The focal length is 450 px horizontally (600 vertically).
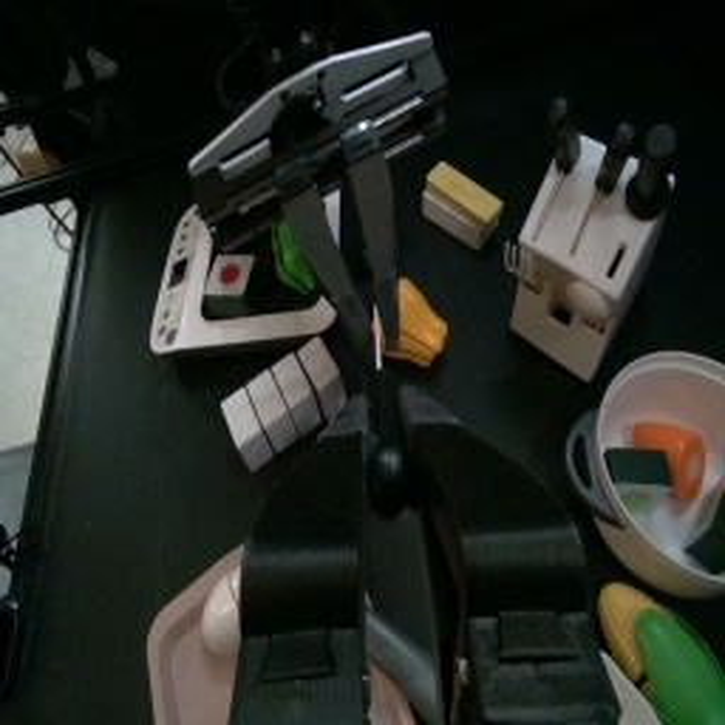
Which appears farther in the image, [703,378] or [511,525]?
[703,378]

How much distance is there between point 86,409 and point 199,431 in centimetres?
11.6

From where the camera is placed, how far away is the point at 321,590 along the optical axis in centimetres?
7.0

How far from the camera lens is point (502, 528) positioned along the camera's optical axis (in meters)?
0.075

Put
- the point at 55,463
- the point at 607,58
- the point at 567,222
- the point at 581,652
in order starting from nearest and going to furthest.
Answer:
the point at 581,652 < the point at 567,222 < the point at 55,463 < the point at 607,58

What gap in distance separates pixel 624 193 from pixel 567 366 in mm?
118

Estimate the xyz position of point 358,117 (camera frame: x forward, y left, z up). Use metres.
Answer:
(0.232, 0.003, 0.095)

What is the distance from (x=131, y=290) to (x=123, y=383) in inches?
3.80

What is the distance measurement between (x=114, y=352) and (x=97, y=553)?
155mm

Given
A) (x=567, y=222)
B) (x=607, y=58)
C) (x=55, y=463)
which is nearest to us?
(x=567, y=222)

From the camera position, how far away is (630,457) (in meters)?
0.292

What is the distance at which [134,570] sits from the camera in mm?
326

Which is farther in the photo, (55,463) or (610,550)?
(55,463)

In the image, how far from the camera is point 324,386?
34.0 cm

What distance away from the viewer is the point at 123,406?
1.306 ft

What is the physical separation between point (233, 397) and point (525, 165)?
0.353 m

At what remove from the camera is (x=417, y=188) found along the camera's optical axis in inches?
18.84

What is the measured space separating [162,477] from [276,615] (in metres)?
0.328

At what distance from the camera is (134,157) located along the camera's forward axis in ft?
1.820

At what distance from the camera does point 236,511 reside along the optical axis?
13.35 inches

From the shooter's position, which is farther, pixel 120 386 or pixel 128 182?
pixel 128 182

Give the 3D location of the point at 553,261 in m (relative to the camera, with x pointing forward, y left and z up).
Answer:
(0.287, -0.123, 0.048)

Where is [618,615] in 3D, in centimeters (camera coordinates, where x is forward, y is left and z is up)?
(26.1, -15.1, -11.4)
